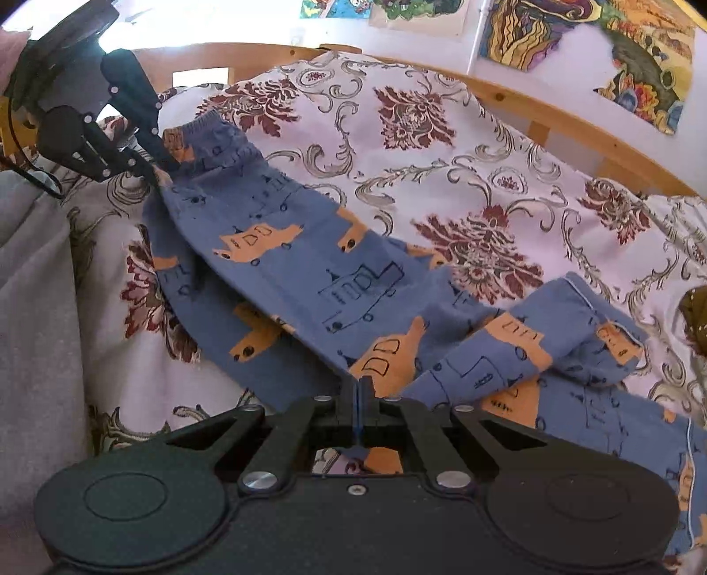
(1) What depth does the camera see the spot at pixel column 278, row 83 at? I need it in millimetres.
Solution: 437 millimetres
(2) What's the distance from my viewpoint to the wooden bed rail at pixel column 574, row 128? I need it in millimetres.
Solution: 533 millimetres
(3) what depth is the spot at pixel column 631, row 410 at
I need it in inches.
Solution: 7.7 inches
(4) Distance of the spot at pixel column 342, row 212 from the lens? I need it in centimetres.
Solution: 30.4 centimetres
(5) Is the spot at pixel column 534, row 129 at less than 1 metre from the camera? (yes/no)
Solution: yes
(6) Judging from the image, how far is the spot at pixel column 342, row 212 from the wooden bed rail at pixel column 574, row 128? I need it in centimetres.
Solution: 61.8 centimetres
